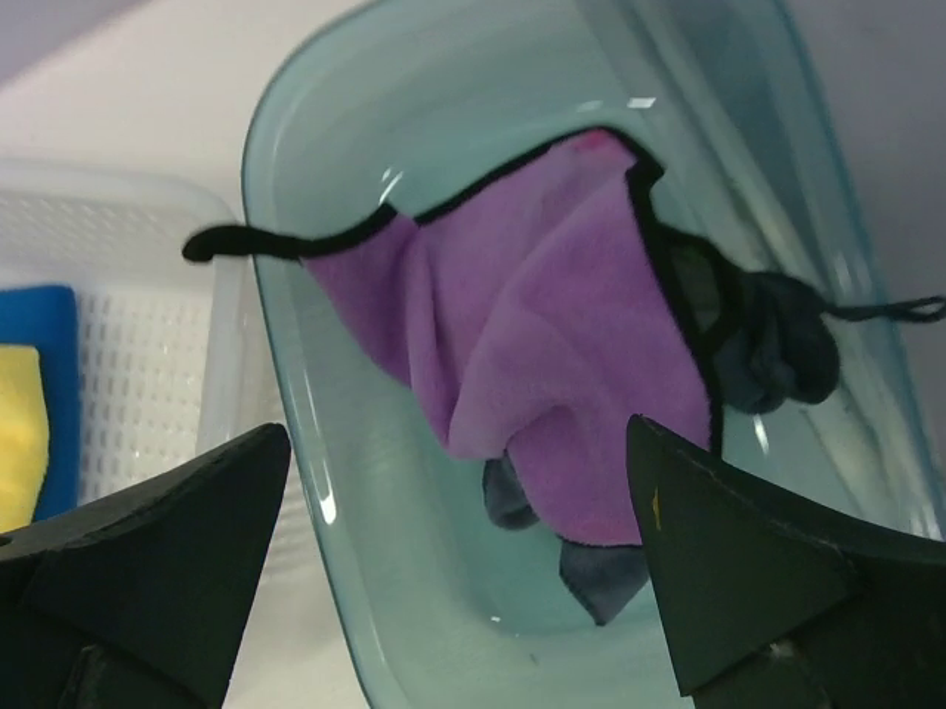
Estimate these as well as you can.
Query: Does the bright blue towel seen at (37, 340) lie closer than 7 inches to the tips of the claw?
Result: Nope
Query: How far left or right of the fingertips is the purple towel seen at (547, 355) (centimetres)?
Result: 3.7 centimetres to the right
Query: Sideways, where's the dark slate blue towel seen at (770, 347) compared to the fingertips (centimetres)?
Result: 14.2 centimetres to the right
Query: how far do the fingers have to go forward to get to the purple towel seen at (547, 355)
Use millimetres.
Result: About 84 millimetres
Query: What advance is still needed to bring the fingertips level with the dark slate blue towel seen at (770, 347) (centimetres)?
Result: About 9.5 centimetres
